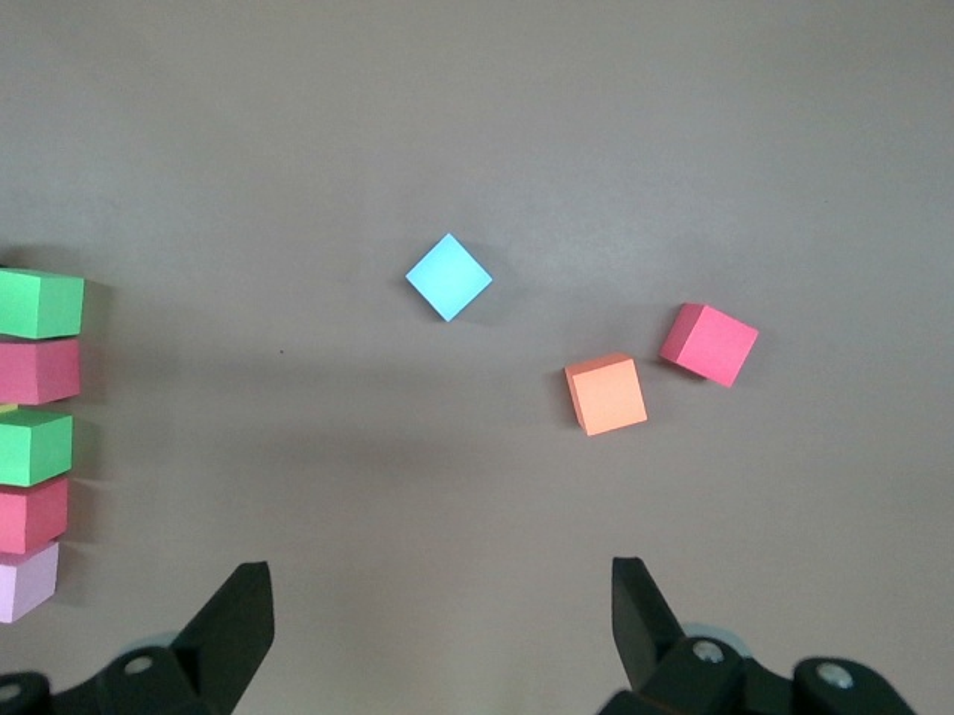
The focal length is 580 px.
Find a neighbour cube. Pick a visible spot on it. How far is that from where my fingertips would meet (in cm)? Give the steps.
Where the fingertips would meet: pixel (442, 569), depth ≈ 16.4 cm
Neighbour cube: pixel (604, 383), depth ≈ 55.6 cm
Forward = object depth - fingertip depth = 55.6 - 16.4 = 39.2 cm
Right of the fingertips ≈ 13.0 cm
Down from the fingertips ≈ -3.7 cm
Total distance = √(forward² + right² + down²) = √(39.2² + 13.0² + (-3.7)²) = 41.5 cm
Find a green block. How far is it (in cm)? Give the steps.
Position in the image: (40, 304)
Edges: (37, 339), (42, 272)
Apparent span = √((42 - 37)² + (339 - 272)²) = 67 px
Actual span ≈ 6.4 cm
Depth = focal length × actual span / apparent span = 580 × 6.4 / 67 = 55.4 cm
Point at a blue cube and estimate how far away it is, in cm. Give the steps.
Position in the image: (444, 276)
Edges: (426, 253), (470, 300)
Apparent span = √((470 - 426)² + (300 - 253)²) = 64 px
Actual span ≈ 6.0 cm
Depth = focal length × actual span / apparent span = 580 × 6.0 / 64 = 54.4 cm
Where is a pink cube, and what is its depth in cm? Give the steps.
Position in the image: (710, 343)
Edges: (673, 326), (745, 360)
Apparent span = √((745 - 673)² + (360 - 326)²) = 80 px
Actual span ≈ 7.6 cm
Depth = focal length × actual span / apparent span = 580 × 7.6 / 80 = 55.1 cm
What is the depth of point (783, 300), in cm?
60.6
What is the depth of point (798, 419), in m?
0.621
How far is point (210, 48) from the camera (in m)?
0.575
